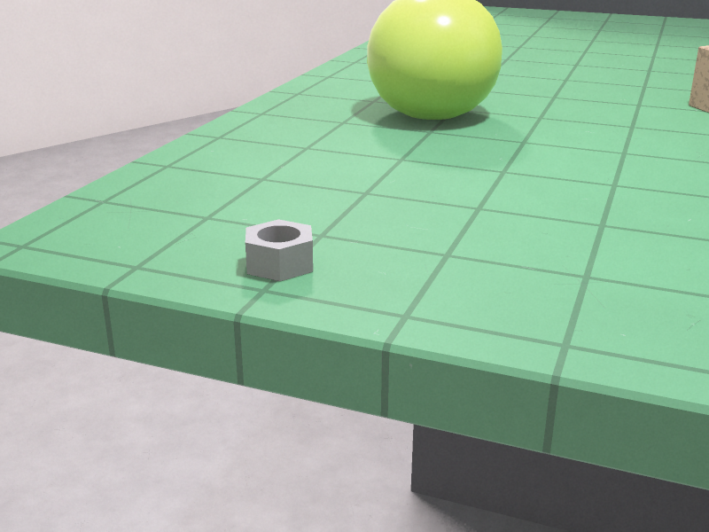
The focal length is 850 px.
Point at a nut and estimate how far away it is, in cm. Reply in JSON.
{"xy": [279, 254], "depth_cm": 31.9}
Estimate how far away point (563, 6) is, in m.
0.923
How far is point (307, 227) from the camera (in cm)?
33.8
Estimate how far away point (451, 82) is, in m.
0.489
